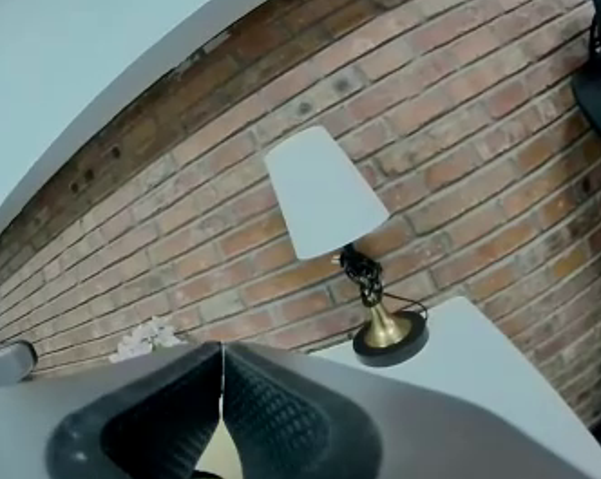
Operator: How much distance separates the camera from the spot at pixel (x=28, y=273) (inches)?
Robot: roughly 27.3 inches
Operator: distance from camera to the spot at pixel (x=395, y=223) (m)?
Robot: roughly 0.541 meters
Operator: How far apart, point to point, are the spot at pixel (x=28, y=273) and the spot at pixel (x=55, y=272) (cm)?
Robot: roughly 19.6 centimeters
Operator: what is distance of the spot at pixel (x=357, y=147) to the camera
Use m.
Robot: roughly 0.524 meters
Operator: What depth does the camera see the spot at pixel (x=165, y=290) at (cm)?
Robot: roughly 61.9 centimeters
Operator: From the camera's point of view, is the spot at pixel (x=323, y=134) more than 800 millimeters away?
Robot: no
